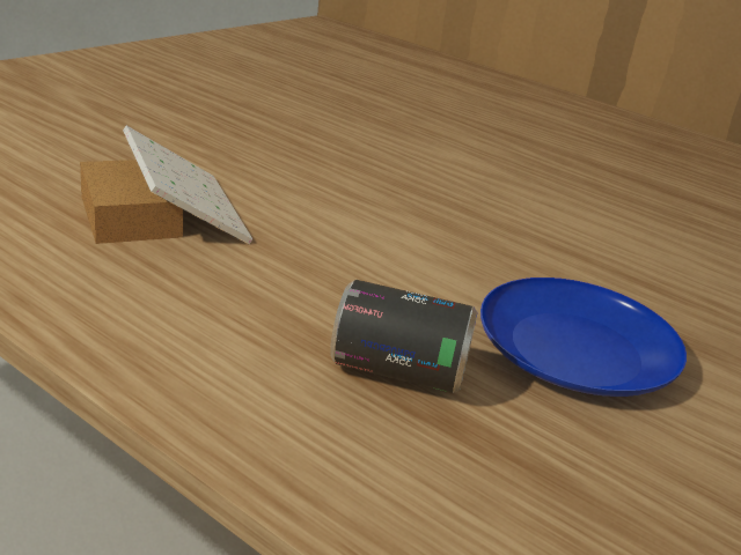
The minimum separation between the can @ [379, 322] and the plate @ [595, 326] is 2.5 cm.
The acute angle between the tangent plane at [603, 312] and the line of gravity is 69 deg.
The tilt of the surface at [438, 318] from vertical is 65 deg.
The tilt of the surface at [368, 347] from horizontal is 83 deg.
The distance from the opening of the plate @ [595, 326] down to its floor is 2.2 cm.
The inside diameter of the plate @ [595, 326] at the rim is 18.7 cm.
